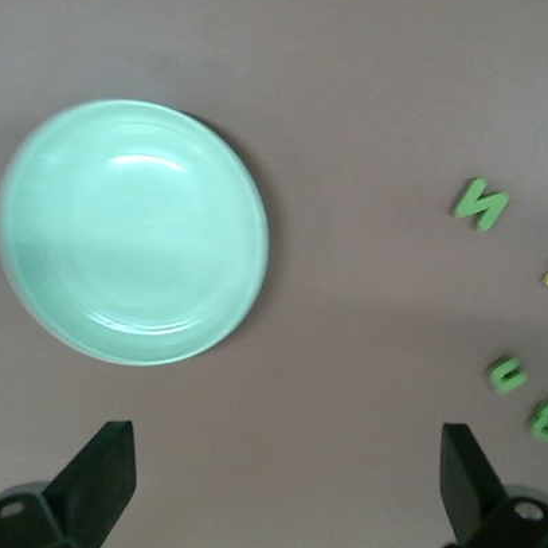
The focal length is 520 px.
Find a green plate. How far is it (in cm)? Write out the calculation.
Position in the image: (132, 229)
Edge pixels: (132, 101), (132, 364)
Apparent span = 364 - 101 = 263 px
Physical span ~ 19.8 cm
Depth = focal length * physical span / apparent span = 520 * 19.8 / 263 = 39.1 cm
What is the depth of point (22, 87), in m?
0.389
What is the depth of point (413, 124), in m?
0.384
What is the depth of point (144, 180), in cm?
39.4
